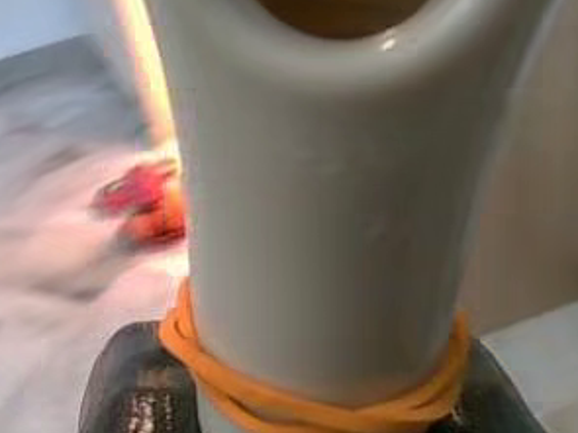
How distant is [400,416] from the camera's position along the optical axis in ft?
0.20

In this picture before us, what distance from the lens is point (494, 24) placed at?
0.234ft

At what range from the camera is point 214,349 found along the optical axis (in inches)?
2.42

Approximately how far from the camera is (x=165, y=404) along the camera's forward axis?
2.76 inches
